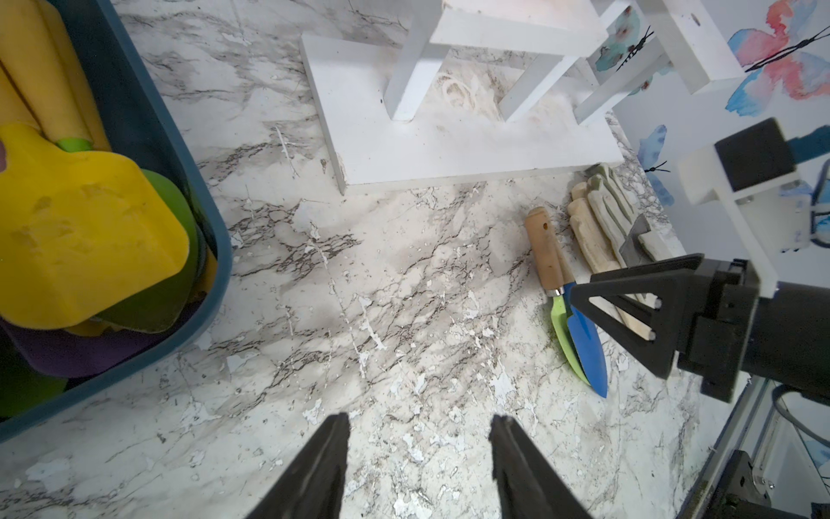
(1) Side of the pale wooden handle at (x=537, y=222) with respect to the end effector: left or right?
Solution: right
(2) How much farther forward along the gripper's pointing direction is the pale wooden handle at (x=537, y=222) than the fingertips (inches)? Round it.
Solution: 10 in
